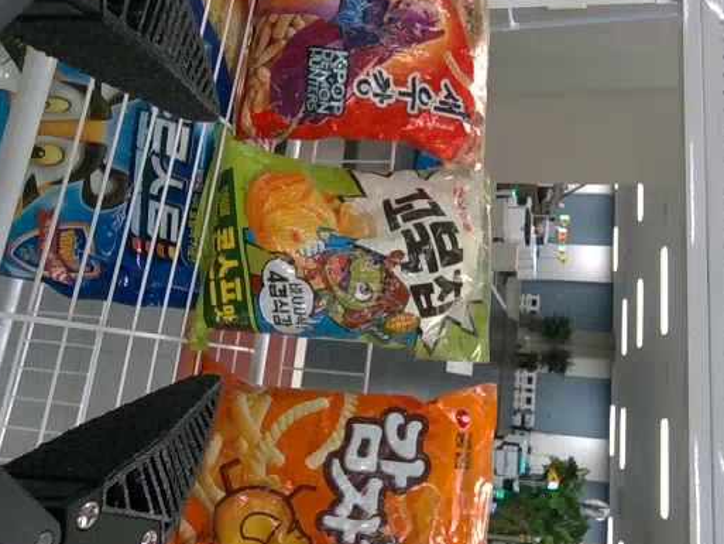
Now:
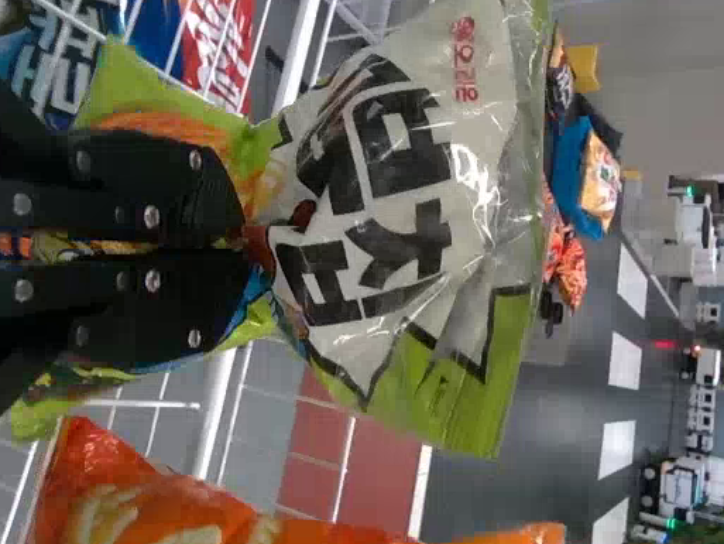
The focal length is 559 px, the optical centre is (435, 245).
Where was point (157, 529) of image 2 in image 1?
[289, 402]
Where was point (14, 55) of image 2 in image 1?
[136, 120]
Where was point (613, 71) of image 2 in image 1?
hidden
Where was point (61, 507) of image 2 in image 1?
[221, 399]
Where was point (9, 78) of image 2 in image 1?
[134, 135]
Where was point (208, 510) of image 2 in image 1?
[312, 392]
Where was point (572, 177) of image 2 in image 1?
hidden
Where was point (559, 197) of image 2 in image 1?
hidden
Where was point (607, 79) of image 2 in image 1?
hidden
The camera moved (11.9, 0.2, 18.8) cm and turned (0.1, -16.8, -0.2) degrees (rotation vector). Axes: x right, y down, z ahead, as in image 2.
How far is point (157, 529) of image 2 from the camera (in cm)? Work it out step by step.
Same point in image 1: (289, 402)
Lens distortion: small
Corrected for the turn = (289, 402) rotated by (-0.1, 16.8, 0.2) degrees = (456, 398)
Disparity in x = 456 − 157 = 299 px
Pixels from centre = 456 − 435 = 21 px
Depth = (focal length × move right − pixels from centre × move ahead) ÷ disparity = (559 × 11.9 − 21 × 18.8) ÷ 299 = (6652.1 − 394.8) ÷ 299 = 6257.3 ÷ 299 = 20.9 cm
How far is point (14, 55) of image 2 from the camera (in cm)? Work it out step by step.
Same point in image 1: (136, 120)
Lens distortion: small
Corrected for the turn = (136, 120) rotated by (-0.1, 16.8, 0.2) degrees = (323, 133)
Disparity in x = 323 − 14 = 309 px
Pixels from centre = 323 − 435 = -112 px
Depth = (focal length × move right − pixels from centre × move ahead) ÷ disparity = (559 × 11.9 − (-112) × 18.8) ÷ 309 = (6652.1 − (-2105.6)) ÷ 309 = 8757.7 ÷ 309 = 28.3 cm
